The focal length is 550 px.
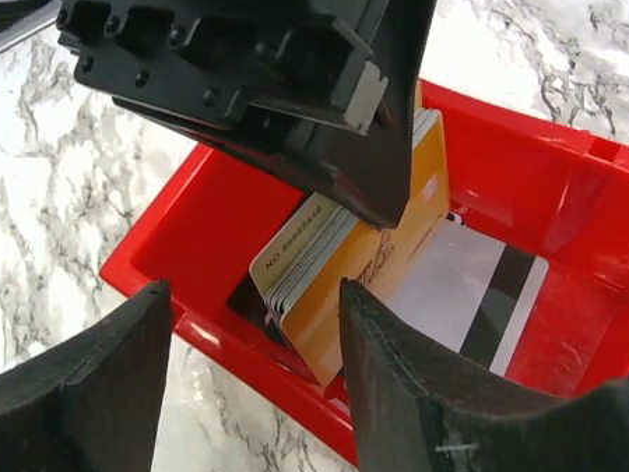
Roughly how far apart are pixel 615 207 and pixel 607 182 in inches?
0.47

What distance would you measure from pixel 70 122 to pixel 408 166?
25.2 cm

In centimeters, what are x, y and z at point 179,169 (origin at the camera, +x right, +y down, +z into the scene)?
(-5.0, -2.4, 19.9)

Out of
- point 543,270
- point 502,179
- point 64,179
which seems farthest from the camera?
point 64,179

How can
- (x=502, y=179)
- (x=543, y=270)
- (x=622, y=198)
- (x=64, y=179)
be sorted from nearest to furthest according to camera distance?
(x=622, y=198) → (x=502, y=179) → (x=543, y=270) → (x=64, y=179)

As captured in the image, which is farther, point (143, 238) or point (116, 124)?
point (116, 124)

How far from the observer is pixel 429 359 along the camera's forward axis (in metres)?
0.093

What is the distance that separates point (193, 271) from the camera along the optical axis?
0.719ft

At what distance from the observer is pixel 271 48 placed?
75 mm

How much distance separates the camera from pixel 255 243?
250 mm

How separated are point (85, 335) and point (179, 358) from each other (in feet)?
0.516

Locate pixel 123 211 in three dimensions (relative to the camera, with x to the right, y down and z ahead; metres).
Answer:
(-0.104, -0.013, 0.293)

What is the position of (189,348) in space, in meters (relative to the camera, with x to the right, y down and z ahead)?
(-0.059, 0.053, 0.254)

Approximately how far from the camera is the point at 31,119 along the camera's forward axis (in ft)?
1.100

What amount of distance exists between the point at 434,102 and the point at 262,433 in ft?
0.494

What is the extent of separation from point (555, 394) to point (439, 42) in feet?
0.600

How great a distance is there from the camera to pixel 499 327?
9.08 inches

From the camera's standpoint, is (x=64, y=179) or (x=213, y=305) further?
(x=64, y=179)

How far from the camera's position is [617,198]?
0.176m

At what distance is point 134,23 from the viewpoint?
9.6cm

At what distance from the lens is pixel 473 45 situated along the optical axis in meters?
0.289

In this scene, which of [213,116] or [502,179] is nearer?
[213,116]

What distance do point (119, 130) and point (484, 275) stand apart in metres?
0.218
